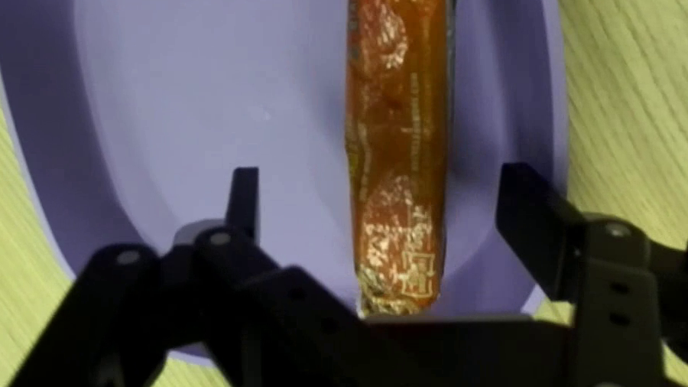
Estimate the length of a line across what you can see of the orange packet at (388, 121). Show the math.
Physical size ≈ 3.0 cm
Edge pixels: (345, 121), (449, 122)
Apparent size = sqrt((449 - 345)^2 + (122 - 121)^2) = 104 px
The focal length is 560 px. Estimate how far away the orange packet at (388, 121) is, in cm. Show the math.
Distance from the camera = focal length * physical size / apparent size = 560 * 3.0 / 104 = 16.2 cm
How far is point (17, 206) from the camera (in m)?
0.261
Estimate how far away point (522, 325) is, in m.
0.092
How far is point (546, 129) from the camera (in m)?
0.150
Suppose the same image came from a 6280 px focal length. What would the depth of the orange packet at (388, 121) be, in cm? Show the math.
Distance from the camera = focal length * physical size / apparent size = 6280 * 3.0 / 104 = 181.2 cm
